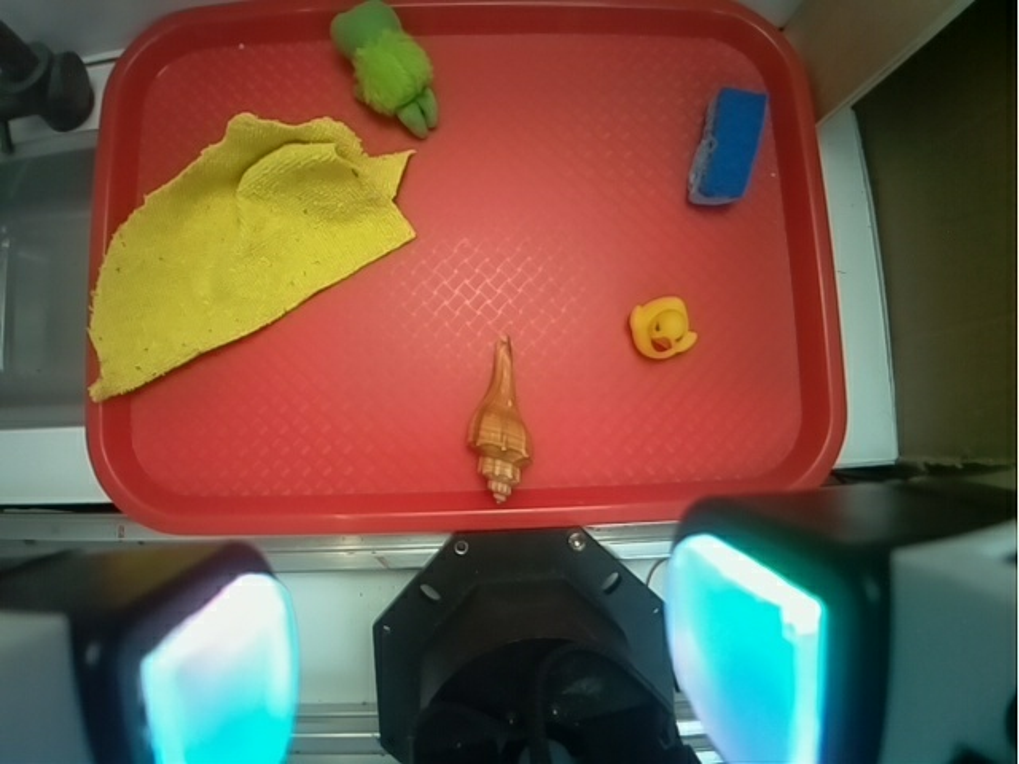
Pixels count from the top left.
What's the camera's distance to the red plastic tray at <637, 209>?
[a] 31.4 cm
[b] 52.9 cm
[a]
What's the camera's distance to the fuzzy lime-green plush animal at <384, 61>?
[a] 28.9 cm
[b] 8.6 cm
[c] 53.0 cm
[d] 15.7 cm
[a]
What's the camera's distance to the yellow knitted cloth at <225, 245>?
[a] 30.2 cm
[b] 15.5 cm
[a]
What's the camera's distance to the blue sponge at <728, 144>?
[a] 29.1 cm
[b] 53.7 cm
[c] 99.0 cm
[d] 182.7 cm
[a]
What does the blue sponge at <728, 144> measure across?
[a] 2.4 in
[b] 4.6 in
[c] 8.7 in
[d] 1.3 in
[d]
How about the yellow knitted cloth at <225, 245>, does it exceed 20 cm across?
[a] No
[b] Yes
[a]
